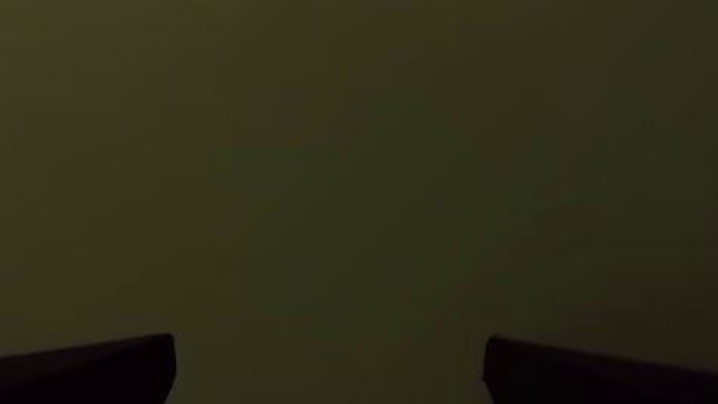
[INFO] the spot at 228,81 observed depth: 43 cm
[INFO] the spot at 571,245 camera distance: 47 cm
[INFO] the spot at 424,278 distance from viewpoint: 47 cm
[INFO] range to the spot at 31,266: 46 cm
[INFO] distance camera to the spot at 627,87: 44 cm
